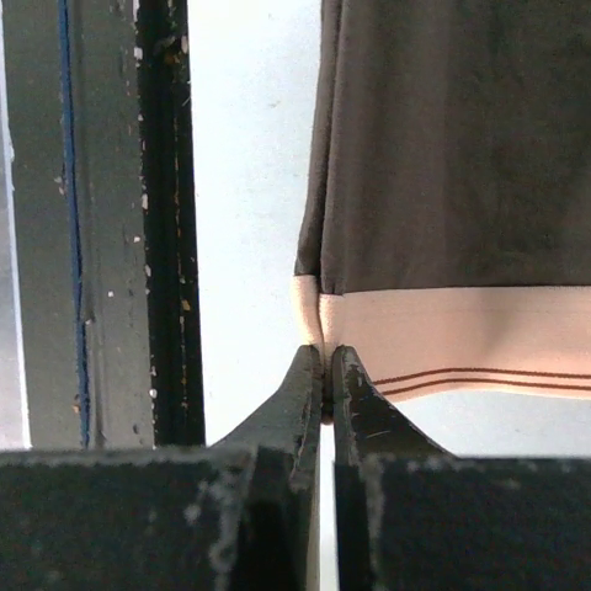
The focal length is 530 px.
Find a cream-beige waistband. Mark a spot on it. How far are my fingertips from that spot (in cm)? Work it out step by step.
Where the fingertips would meet: pixel (330, 358), depth ~ 14.9 cm
Cream-beige waistband: pixel (544, 346), depth ~ 17.0 cm
Ahead = object depth - fingertip depth = 17.0 - 14.9 = 2.1 cm
Right of the fingertips ~ 6.9 cm
Down from the fingertips ~ -0.1 cm
Distance = sqrt(ahead**2 + right**2 + down**2) = sqrt(2.1**2 + 6.9**2 + (-0.1)**2) = 7.2 cm
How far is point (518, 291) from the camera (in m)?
0.17
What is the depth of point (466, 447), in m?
0.20
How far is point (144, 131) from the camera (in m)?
0.28
